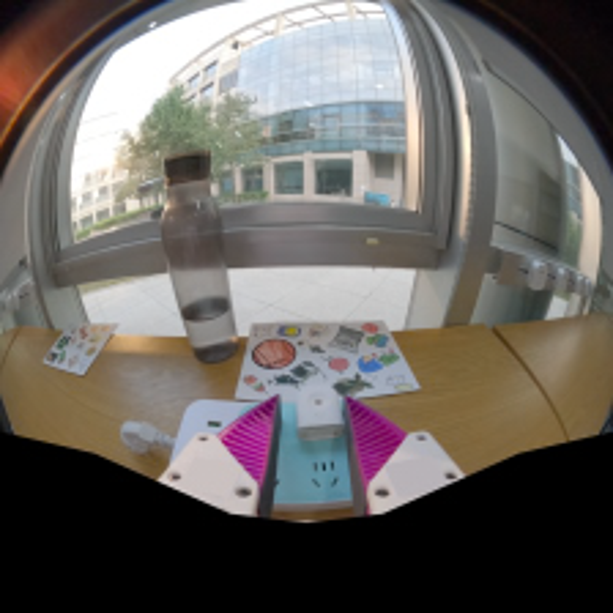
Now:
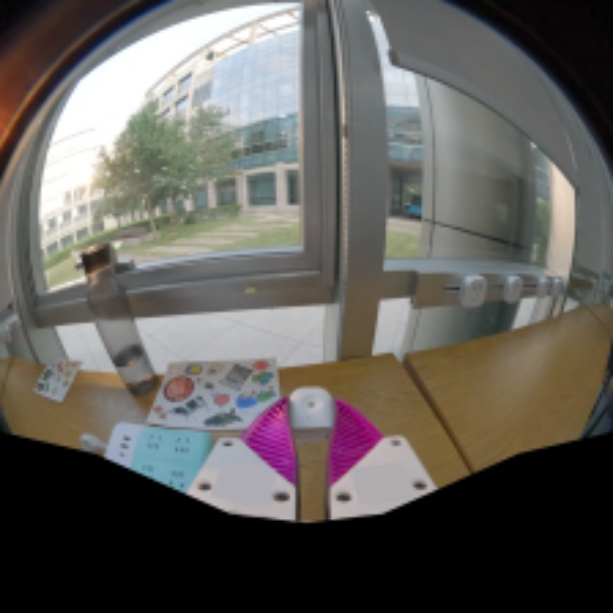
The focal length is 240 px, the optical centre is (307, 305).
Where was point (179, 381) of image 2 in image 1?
[273, 345]
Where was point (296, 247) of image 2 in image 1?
[408, 208]
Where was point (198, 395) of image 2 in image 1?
[305, 360]
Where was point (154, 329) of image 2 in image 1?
hidden
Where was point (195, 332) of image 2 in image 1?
hidden
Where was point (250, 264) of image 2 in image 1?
[367, 215]
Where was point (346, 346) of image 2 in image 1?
[452, 312]
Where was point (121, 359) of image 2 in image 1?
[201, 311]
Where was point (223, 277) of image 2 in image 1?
[336, 225]
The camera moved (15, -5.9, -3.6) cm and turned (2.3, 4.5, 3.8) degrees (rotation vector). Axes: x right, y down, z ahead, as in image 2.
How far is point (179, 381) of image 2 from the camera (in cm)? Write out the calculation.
Match in image 1: (273, 345)
Lens distortion: too large to triangulate
Depth ≈ 35.1 cm
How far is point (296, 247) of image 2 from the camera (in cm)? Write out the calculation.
Match in image 1: (408, 208)
Lens distortion: too large to triangulate
Depth ≈ 41.3 cm
